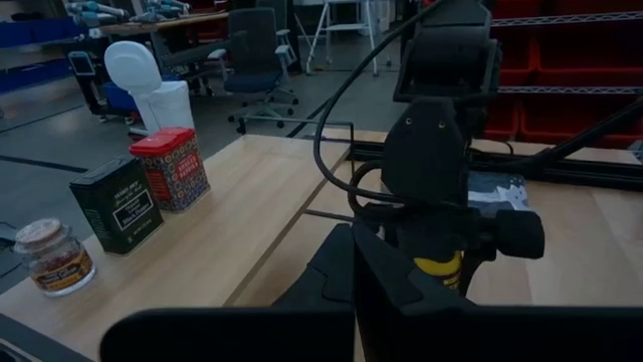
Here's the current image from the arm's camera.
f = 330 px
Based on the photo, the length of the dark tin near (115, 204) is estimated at 3 inches.
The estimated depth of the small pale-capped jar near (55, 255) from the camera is 10 inches.
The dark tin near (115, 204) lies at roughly 12 inches from the camera.
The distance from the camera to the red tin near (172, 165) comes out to 14 inches.
